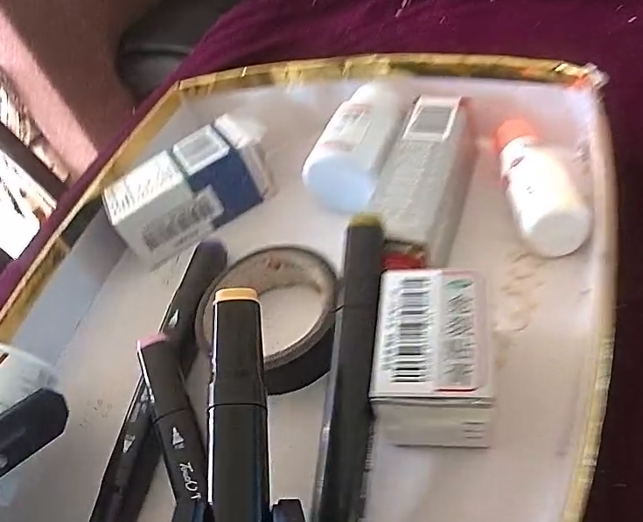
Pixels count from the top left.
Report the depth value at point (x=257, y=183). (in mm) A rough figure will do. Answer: 258 mm
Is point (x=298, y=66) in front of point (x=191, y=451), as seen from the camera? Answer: no
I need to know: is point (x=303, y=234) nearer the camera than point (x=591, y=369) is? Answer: no
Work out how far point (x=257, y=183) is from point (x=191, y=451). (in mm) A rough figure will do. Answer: 139 mm
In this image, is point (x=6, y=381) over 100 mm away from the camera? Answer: yes
